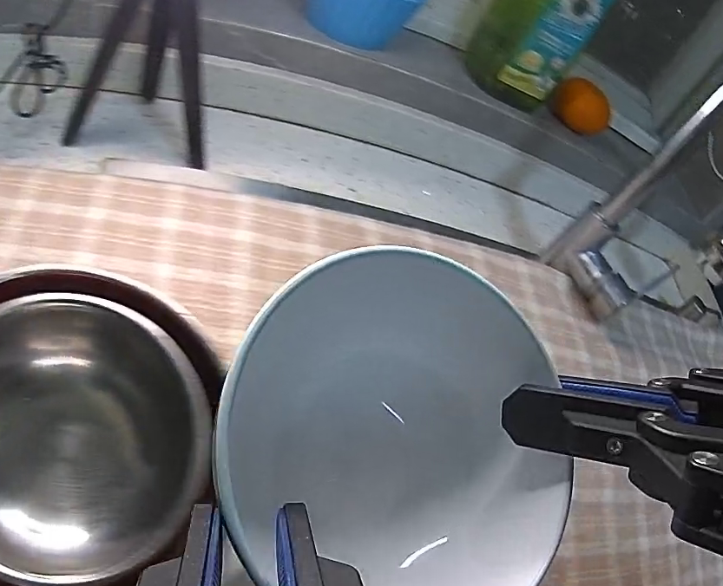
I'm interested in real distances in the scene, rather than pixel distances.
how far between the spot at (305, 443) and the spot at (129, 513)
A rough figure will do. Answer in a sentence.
From the spot at (305, 443) to the spot at (129, 513) it is 80mm.
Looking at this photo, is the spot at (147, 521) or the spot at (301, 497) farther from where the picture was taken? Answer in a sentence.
Measured from the camera, the farther of the spot at (147, 521) and the spot at (301, 497) is the spot at (147, 521).
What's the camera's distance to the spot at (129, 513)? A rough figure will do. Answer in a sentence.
The spot at (129, 513) sits 167mm from the camera.
